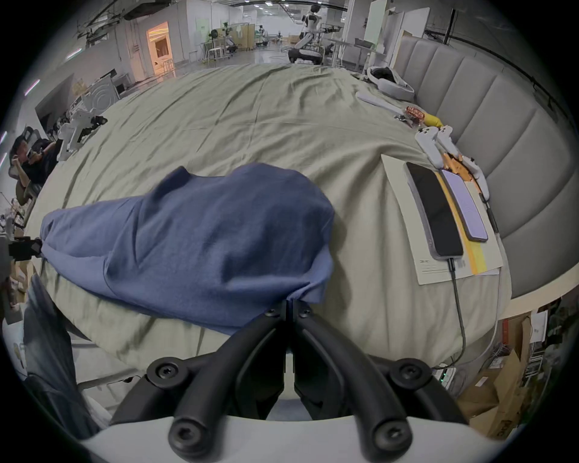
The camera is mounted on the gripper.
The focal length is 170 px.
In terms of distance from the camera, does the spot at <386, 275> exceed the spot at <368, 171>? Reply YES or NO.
NO
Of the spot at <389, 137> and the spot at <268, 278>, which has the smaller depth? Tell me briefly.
The spot at <268, 278>, by the look of it.
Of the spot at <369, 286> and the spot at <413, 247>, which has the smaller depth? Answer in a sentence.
The spot at <369, 286> is in front.
